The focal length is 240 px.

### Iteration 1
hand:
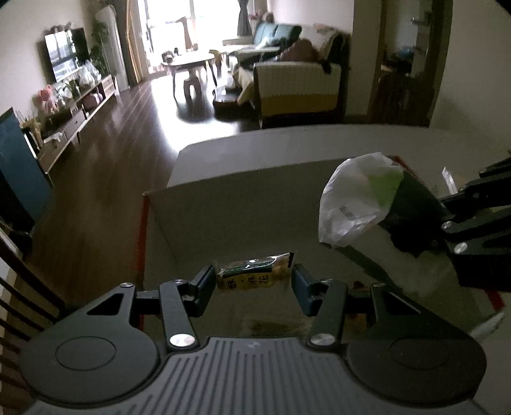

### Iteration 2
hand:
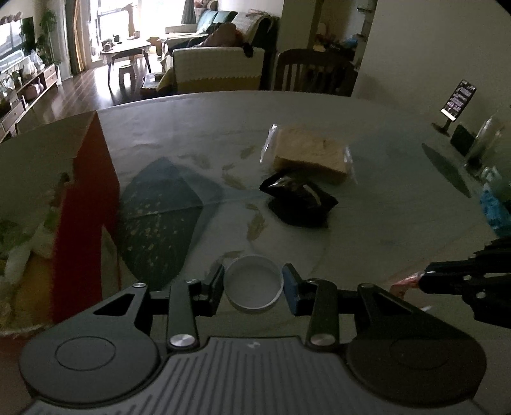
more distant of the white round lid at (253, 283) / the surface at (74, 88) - The surface at (74, 88).
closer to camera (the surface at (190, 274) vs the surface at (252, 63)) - The surface at (190, 274).
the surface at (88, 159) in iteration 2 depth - 161 millimetres.
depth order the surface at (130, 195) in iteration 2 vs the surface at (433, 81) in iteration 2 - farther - The surface at (433, 81) in iteration 2.
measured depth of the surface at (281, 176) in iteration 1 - 229 millimetres.
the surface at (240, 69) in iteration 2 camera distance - 1601 millimetres.
